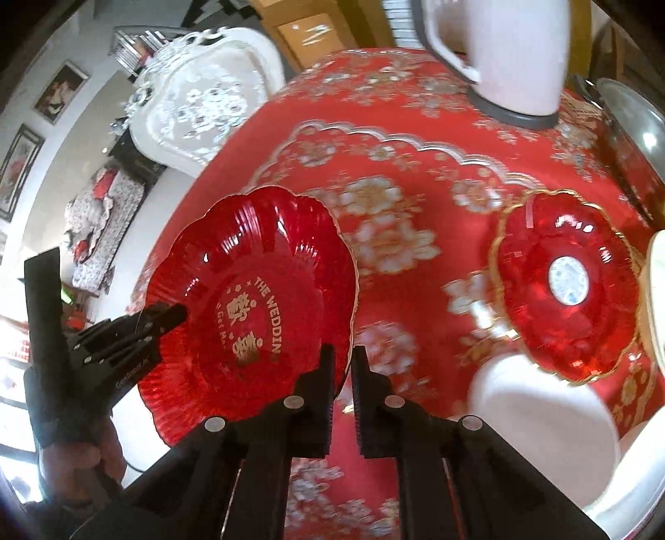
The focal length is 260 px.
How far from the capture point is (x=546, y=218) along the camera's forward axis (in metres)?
0.16

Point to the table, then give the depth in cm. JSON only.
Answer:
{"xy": [395, 199], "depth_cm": 24.0}

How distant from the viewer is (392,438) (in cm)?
6.9

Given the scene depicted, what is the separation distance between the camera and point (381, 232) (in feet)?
0.77

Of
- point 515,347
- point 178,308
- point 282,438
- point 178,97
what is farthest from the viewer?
point 178,97

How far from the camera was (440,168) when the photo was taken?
23.3cm

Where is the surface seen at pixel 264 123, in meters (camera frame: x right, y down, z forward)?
(-0.137, -0.296, 0.385)

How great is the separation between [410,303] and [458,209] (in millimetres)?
101

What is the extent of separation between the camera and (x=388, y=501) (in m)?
0.16

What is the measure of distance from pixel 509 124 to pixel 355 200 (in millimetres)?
227

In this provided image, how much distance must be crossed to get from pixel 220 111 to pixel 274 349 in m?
0.76

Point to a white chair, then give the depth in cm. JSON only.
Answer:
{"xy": [199, 104], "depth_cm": 52.2}

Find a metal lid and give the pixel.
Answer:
[640,120]

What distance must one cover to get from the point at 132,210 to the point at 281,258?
3.40 metres

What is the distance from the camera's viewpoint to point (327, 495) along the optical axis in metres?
0.18

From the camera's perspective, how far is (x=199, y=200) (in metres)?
0.38

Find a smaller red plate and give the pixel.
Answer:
(565,287)

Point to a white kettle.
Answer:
(511, 55)

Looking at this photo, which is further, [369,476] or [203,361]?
[203,361]

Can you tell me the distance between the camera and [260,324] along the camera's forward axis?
0.626 ft

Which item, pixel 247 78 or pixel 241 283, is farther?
pixel 247 78

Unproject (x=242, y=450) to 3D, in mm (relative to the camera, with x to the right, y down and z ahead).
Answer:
(-31, 53, 65)
